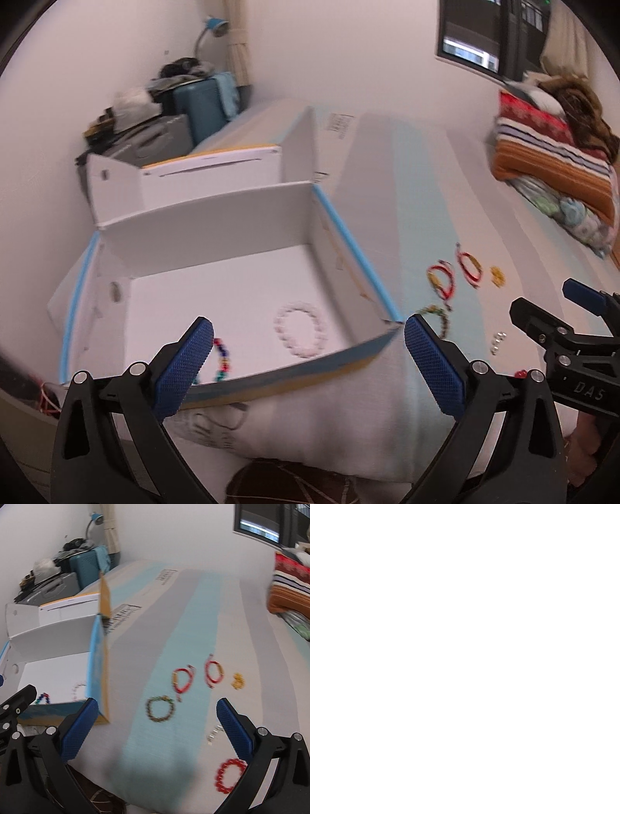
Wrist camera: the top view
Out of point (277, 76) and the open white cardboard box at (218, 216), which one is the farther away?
Probably point (277, 76).
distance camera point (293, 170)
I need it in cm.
45 centimeters or so.
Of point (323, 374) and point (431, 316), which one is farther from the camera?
Probably point (431, 316).
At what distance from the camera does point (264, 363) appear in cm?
Estimated at 27 centimeters.
